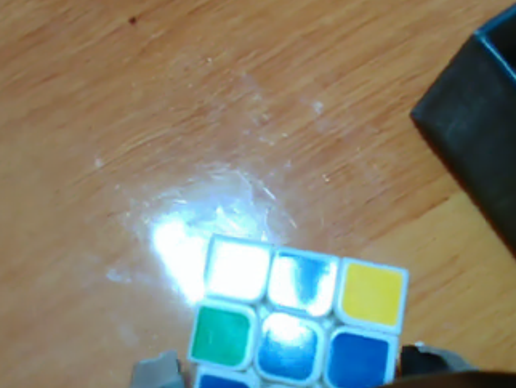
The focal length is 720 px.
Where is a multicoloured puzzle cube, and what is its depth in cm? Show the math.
Position in the image: (300, 313)
Edges: (193, 321), (397, 358)
Size in the image = √((397 - 193)² + (358 - 321)²) = 207 px
True size ≈ 5.5 cm
Distance = focal length · true size / size in the image = 720 · 5.5 / 207 = 19.1 cm
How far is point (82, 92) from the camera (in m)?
0.276
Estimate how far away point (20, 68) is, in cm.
28.1
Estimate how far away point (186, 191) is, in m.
0.266
